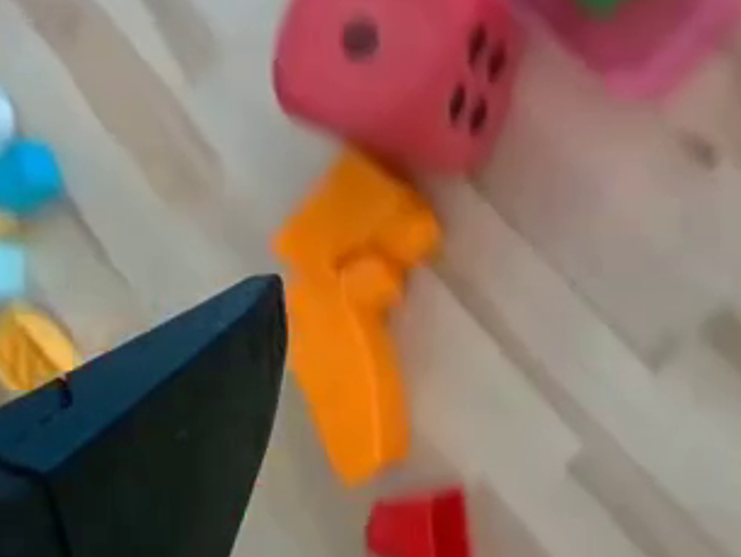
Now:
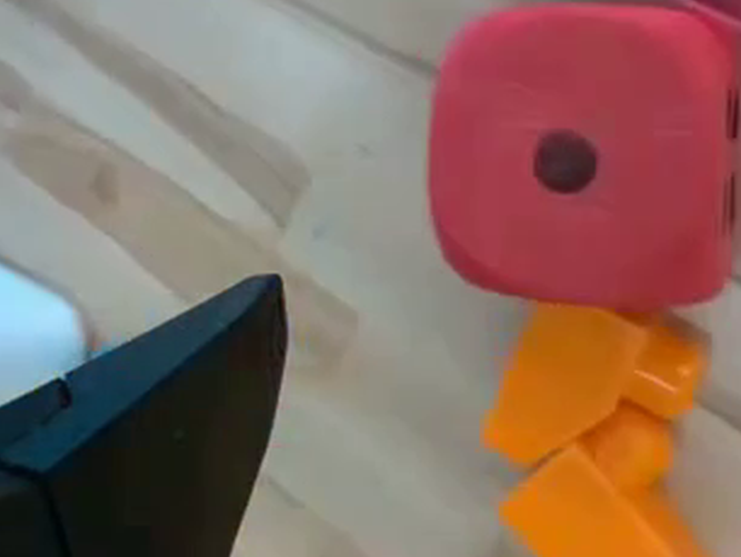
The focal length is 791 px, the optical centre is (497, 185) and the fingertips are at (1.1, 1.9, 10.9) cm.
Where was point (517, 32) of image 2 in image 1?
out of view
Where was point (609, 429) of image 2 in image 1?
[357, 260]
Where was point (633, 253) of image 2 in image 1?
[382, 104]
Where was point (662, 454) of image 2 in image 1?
[391, 293]
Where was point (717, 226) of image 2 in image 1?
[445, 114]
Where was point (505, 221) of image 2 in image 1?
[313, 67]
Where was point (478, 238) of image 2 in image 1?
[295, 75]
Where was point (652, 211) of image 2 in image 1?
[401, 82]
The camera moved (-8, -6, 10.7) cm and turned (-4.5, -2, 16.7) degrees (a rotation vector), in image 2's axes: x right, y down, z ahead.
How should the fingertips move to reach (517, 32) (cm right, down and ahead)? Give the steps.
Match in image 1: out of view, so can't triangulate
Estimated depth ≈ 21.5 cm
Right of the camera = (x − centre x) × depth / focal length = (517 − 497) × 21.5 / 791 = 0.5 cm
Down from the camera = (y − centre y) × depth / focal length = (32 − 185) × 21.5 / 791 = -4.2 cm
From the fingertips = (right, down, depth) − fingertips = (0.5, -4.2, 21.5) − (1.1, 1.9, 10.9) = (-0.6, -6.1, 10.6) cm
Between the fingers? no
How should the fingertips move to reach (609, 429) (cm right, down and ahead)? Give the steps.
Match in image 1: (357, 260)
Lens distortion: small
With the camera's turn undone = (357, 260) rotated by (4.5, 2, -16.7) degrees = (404, 231)
Parallax in x = 404 − 609 = -205 px
Pixels from centre = 404 − 497 = -93 px
Depth = (focal length × move right − pixels from centre × move ahead) / parallax = (791 × (-8) − (-93) × 10.7) / (-205) = (-6328 − (-995.1)) / (-205) = -5332.9 / (-205) = 26.0 cm
Right of the camera = (x − centre x) × depth / focal length = (609 − 497) × 26.0 / 791 = 3.7 cm
Down from the camera = (y − centre y) × depth / focal length = (429 − 185) × 26.0 / 791 = 8.0 cm
From the fingertips = (right, down, depth) − fingertips = (3.7, 8.0, 26.0) − (1.1, 1.9, 10.9) = (2.6, 6.1, 15.1) cm
Between the fingers? no
